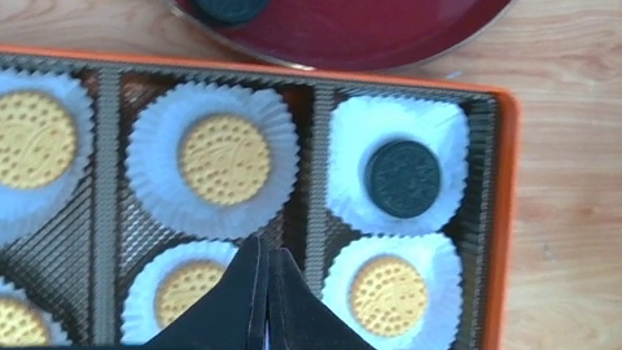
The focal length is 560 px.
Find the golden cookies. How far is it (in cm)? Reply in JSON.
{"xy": [224, 158], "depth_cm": 29.2}
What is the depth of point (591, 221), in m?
0.389
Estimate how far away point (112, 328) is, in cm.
28.6
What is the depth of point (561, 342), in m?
0.392
